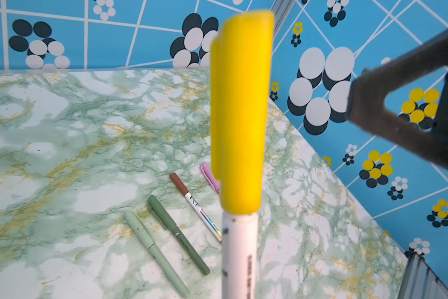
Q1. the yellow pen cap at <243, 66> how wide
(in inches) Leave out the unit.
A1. 0.4

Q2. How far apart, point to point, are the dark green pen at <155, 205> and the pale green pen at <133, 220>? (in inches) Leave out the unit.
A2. 1.5

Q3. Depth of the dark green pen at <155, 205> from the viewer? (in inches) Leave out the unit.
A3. 14.1

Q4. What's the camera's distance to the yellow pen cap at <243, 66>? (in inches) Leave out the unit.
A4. 2.0

